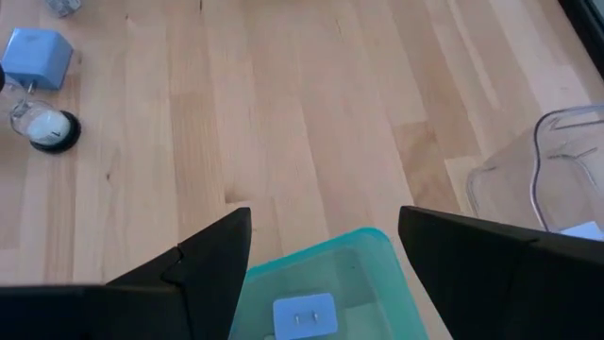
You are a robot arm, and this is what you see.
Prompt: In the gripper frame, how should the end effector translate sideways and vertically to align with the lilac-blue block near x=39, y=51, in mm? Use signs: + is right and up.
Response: -280, 59

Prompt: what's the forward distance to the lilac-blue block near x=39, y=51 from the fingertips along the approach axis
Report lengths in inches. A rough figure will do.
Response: 9

